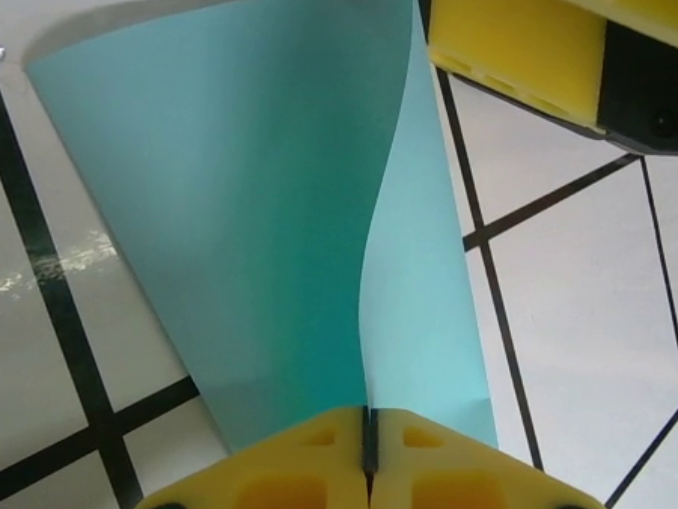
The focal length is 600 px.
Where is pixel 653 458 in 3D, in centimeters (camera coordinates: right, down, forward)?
(11.2, 7.3, 21.1)

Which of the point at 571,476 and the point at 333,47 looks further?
the point at 571,476

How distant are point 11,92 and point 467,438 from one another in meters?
0.08

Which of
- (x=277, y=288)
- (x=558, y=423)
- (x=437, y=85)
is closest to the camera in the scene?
(x=277, y=288)

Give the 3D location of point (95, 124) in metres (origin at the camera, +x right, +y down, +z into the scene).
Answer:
(-0.039, -0.021, 0.096)

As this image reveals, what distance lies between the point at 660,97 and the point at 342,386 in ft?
0.29

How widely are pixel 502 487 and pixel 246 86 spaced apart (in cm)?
8.0

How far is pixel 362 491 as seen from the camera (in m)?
0.07

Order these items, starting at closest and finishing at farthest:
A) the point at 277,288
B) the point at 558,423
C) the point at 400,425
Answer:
the point at 400,425
the point at 277,288
the point at 558,423

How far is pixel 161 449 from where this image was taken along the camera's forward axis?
10.2cm

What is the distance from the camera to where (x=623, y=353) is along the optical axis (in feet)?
0.66

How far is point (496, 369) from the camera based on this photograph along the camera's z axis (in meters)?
0.16

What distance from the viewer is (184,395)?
0.343 feet

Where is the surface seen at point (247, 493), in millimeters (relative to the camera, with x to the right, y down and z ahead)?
(-11, 28, 72)

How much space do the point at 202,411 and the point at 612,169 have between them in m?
0.16

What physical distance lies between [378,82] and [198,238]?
0.05 m

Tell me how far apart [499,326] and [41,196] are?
11.4 centimetres

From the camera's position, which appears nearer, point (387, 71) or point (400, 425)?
point (400, 425)

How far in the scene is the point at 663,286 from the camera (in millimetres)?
221

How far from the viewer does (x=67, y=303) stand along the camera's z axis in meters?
0.09

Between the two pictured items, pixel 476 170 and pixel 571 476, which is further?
pixel 571 476

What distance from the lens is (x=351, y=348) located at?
0.386 feet

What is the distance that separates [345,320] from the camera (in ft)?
0.39
